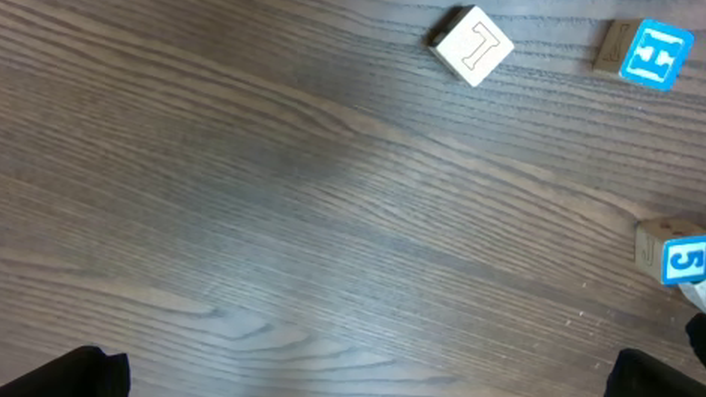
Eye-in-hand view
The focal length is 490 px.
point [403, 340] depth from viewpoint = 350 mm
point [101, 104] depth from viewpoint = 294 mm
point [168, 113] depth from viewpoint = 296 mm
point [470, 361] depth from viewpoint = 356 mm
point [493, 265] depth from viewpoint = 330 mm
